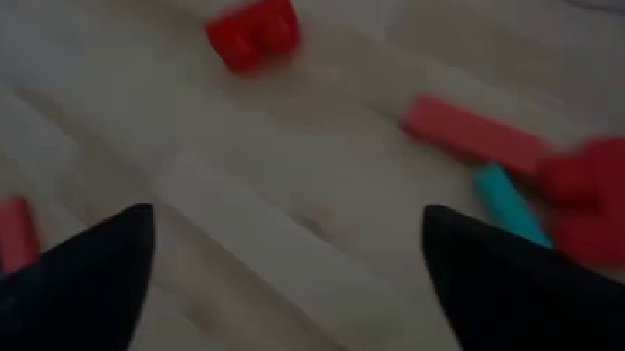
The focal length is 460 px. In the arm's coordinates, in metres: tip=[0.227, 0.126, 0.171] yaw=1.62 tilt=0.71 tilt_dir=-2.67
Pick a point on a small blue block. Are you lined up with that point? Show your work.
Small blue block: pixel (504, 203)
Going straight down, the gripper lands at: (369, 254)
Error right in the image ≈ 0.074 m
Error up in the image ≈ 0.024 m
Image right, in the arm's axes = (cos(yaw), sin(yaw)) = (cos(1.62), sin(1.62)) = (-0.049, 0.999)
Image up, in the arm's axes = (-sin(yaw), cos(yaw)) = (-0.999, -0.049)
Move = error right × image right + error up × image up = 0.074 × (-0.049, 0.999) + 0.024 × (-0.999, -0.049) = (-0.028, 0.073) m
New position = tip + move = (0.227, 0.126) + (-0.028, 0.073) = (0.199, 0.199) m
Length of the move = √((-0.028)² + 0.073²) = 0.078 m
Lined up (within 0.02 m)? 0.078 ≥ 0.02, so no
